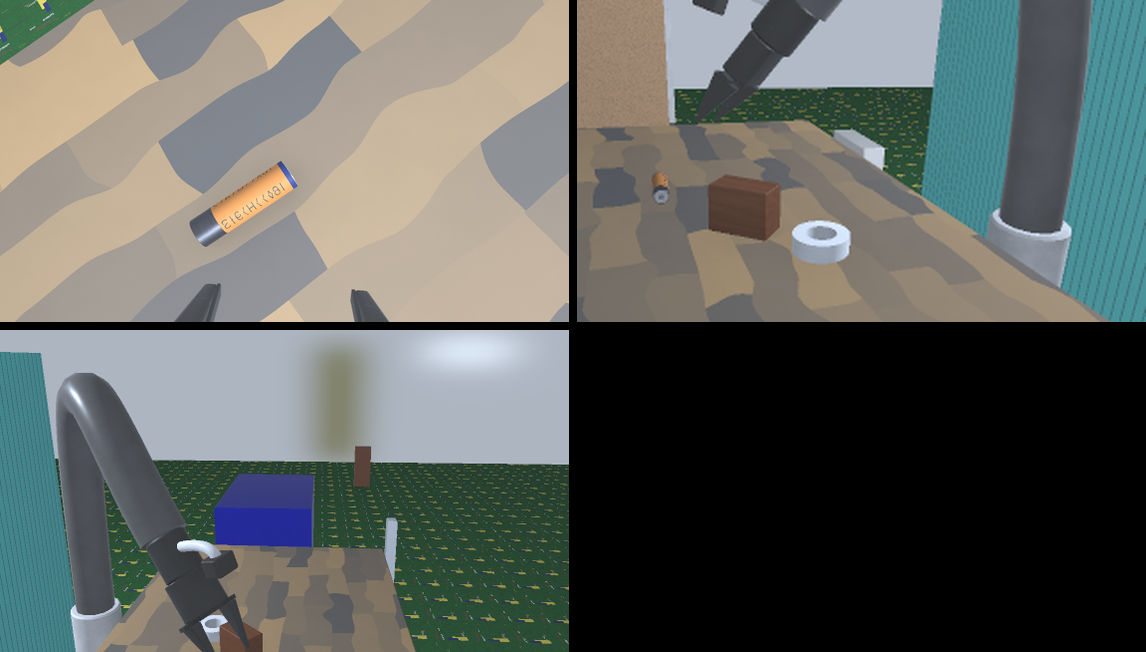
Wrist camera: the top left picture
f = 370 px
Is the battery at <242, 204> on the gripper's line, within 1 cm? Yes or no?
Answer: no
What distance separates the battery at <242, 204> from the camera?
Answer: 21.0 cm or so.
